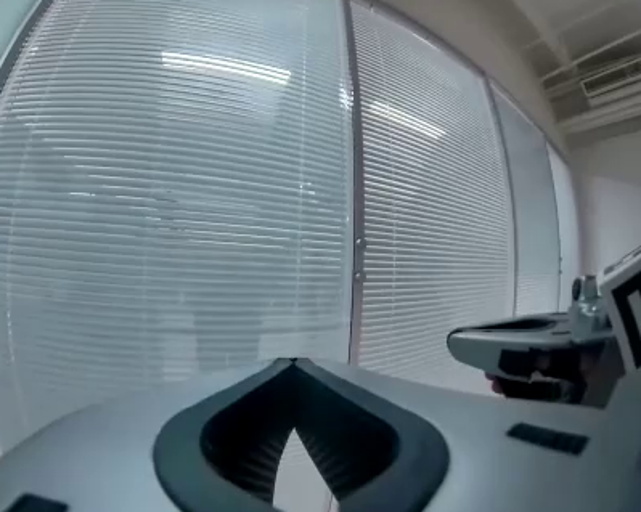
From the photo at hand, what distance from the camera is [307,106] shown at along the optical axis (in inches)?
18.41

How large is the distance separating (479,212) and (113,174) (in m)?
0.990

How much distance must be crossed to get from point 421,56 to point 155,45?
0.791 meters

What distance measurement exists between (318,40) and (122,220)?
1.978 ft

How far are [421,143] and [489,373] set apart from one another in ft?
2.098

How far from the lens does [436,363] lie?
66.7 centimetres

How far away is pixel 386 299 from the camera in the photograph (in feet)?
1.885

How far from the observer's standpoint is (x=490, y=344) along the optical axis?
0.165 m

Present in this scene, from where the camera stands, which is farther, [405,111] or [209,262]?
[405,111]

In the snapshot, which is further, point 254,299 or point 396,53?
point 396,53

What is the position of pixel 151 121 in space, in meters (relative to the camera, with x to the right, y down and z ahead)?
(-0.293, -0.241, 0.331)

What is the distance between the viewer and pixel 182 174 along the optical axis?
0.362m

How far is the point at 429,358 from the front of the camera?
2.141 feet

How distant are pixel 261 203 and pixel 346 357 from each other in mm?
369

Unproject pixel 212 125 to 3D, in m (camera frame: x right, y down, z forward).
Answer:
(-0.193, -0.240, 0.382)

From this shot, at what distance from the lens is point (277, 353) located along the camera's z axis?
0.440 meters

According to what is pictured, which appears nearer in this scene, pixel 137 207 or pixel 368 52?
pixel 137 207

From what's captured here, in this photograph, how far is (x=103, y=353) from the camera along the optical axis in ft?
0.984

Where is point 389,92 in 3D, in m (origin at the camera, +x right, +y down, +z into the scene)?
(0.200, -0.447, 0.585)

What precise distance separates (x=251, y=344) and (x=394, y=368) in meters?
0.386

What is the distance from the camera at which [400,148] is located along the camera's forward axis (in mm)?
596
